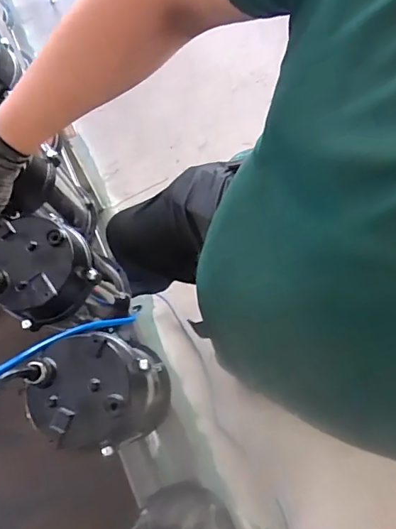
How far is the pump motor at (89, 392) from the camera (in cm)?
49.6
